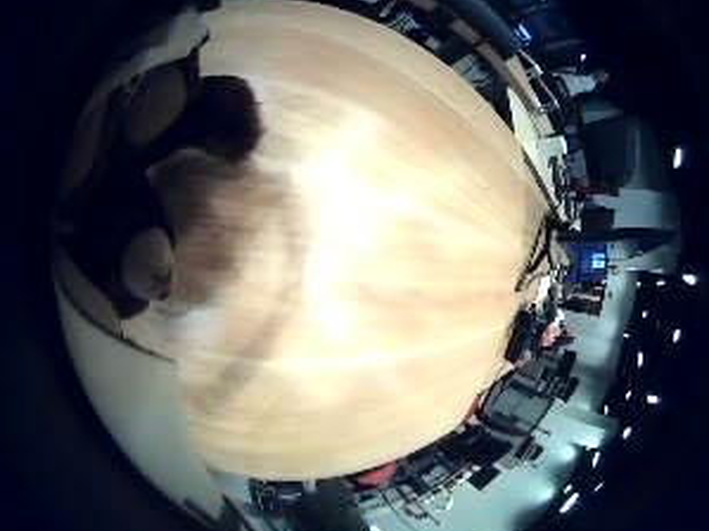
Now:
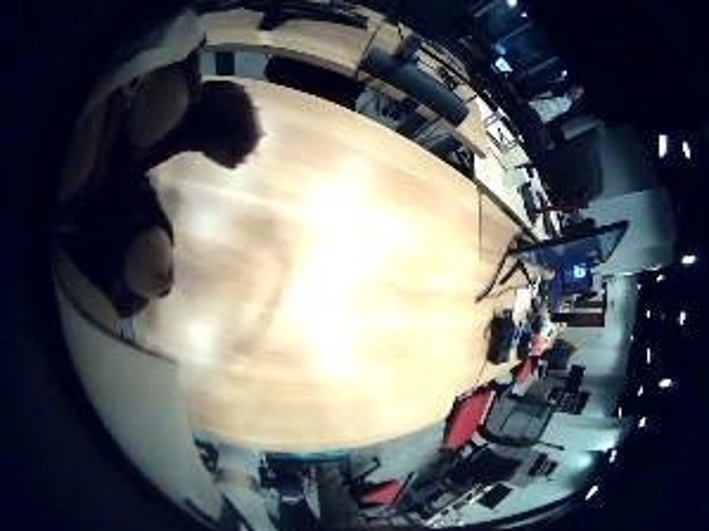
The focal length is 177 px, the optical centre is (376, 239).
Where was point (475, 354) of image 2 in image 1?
[496, 353]
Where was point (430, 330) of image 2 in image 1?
[460, 348]
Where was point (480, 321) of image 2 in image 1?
[506, 316]
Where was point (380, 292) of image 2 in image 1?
[397, 310]
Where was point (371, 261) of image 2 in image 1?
[382, 256]
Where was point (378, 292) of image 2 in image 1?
[393, 310]
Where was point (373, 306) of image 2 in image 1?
[384, 334]
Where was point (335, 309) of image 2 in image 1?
[315, 346]
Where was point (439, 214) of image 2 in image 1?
[486, 176]
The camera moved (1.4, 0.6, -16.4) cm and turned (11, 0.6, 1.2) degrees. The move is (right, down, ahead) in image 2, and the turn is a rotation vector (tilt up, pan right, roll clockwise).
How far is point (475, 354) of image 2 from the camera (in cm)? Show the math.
In image 1: (496, 353)
Lens distortion: too large to triangulate
Depth by eye: about 50.5 cm
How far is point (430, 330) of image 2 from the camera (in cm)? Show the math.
In image 1: (460, 348)
Lens distortion: too large to triangulate
Depth by eye: about 36.9 cm
